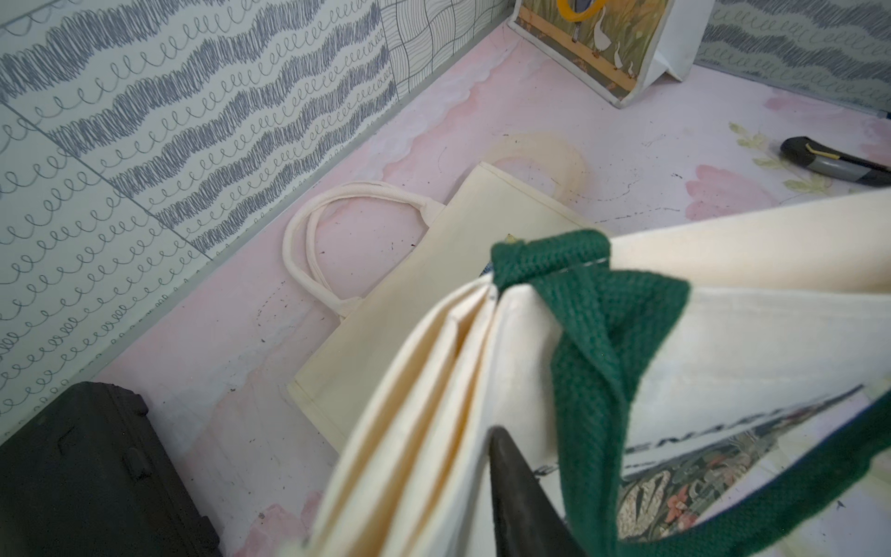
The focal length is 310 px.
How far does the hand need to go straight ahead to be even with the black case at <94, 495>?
9.1 centimetres
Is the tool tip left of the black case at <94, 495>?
no
